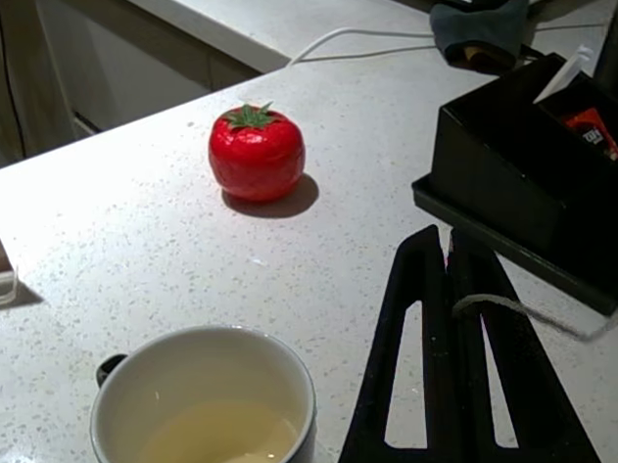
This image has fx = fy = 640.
Tell me which of the point at [224, 283] and the point at [71, 63] is more distant from the lens. the point at [71, 63]
From the camera's point of view, is the point at [347, 310] or the point at [504, 77] farther away? the point at [504, 77]
Tell me how far it is between the point at [141, 276] and the point at [347, 310]. No need to be exact. 6 inches
the depth at the point at [579, 372]? No need to be exact. 16 inches
